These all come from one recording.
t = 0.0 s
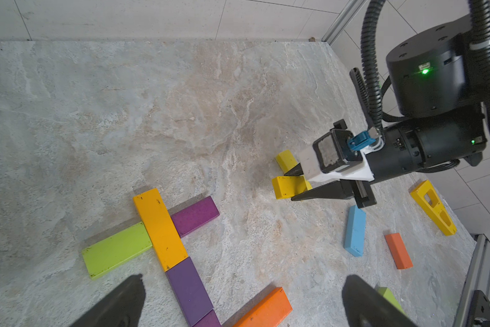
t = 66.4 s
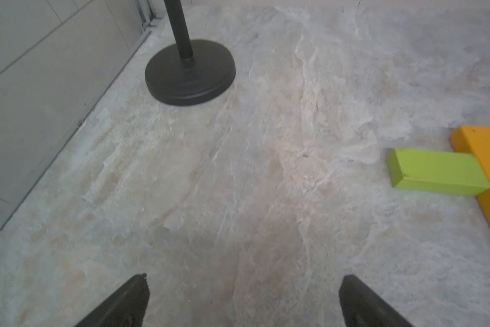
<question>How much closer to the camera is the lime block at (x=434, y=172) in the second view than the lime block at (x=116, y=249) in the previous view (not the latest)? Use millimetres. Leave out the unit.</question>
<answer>61</answer>
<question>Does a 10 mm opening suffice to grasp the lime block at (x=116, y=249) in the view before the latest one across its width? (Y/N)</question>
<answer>N</answer>
